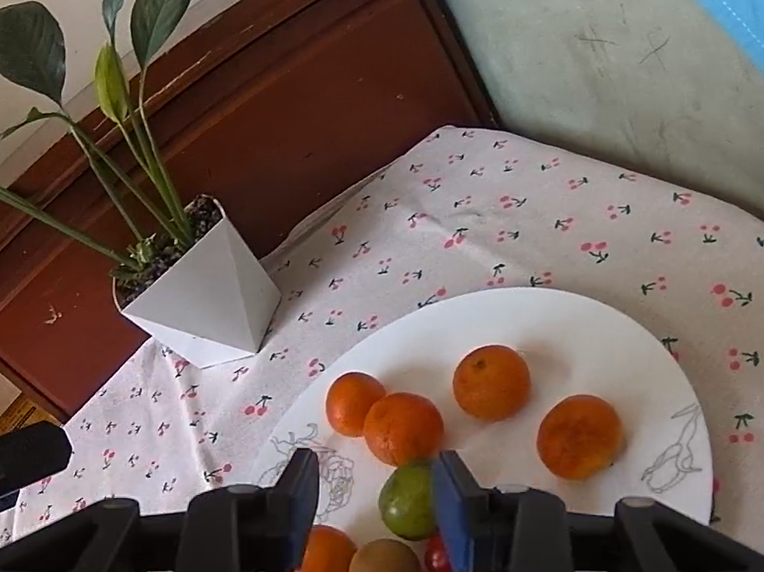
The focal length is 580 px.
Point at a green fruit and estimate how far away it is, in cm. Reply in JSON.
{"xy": [406, 501], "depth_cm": 20.3}
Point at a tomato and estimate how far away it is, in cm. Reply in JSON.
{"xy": [431, 564], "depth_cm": 19.4}
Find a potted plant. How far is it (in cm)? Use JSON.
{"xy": [189, 279], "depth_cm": 33.2}
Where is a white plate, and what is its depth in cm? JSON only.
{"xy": [579, 346], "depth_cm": 23.1}
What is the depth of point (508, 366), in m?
0.22
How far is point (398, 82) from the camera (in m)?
0.42
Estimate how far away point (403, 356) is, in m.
0.28
